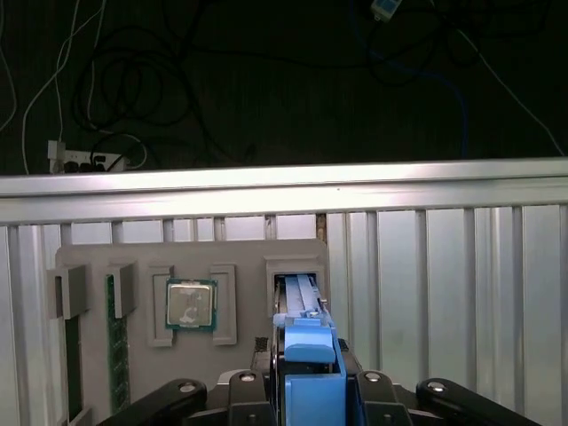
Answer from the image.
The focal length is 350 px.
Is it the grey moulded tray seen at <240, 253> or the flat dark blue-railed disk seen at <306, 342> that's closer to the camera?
the flat dark blue-railed disk
